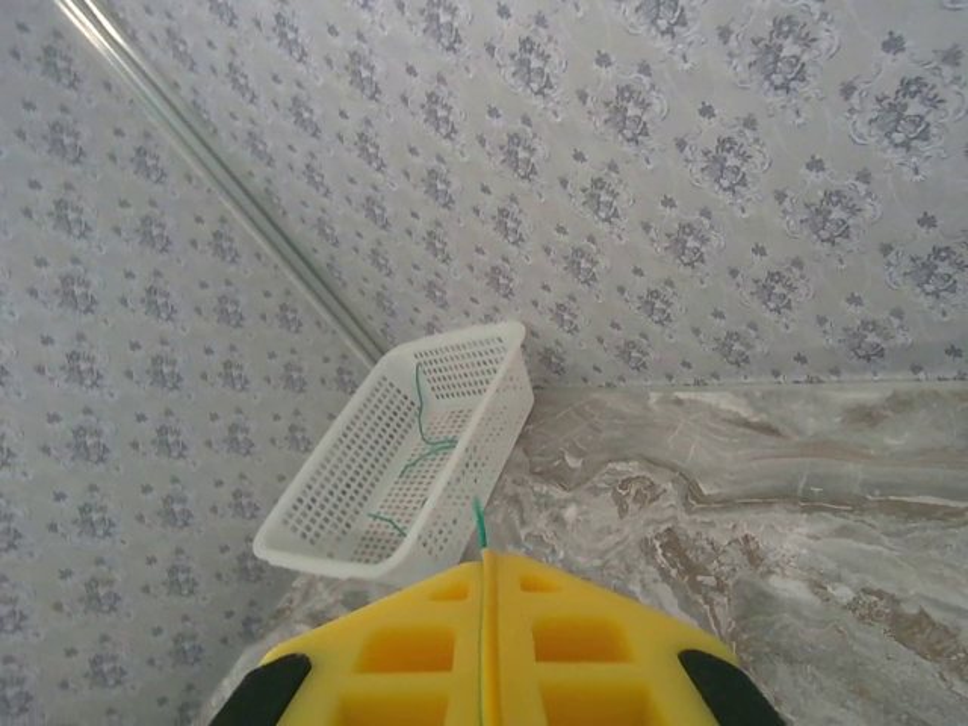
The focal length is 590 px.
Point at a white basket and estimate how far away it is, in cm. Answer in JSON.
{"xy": [360, 492], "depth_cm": 77.8}
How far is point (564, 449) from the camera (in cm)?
66.9
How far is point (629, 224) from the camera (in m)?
0.54
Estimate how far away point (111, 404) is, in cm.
68.9
